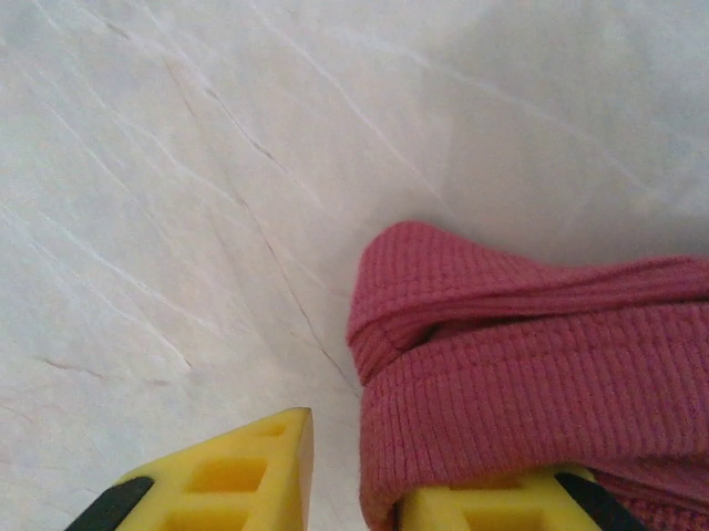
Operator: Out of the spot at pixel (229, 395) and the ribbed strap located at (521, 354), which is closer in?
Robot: ribbed strap located at (521, 354)
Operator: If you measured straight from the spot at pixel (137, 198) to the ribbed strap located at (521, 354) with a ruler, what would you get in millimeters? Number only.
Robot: 89
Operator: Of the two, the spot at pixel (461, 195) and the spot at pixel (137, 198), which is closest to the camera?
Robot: spot at pixel (461, 195)
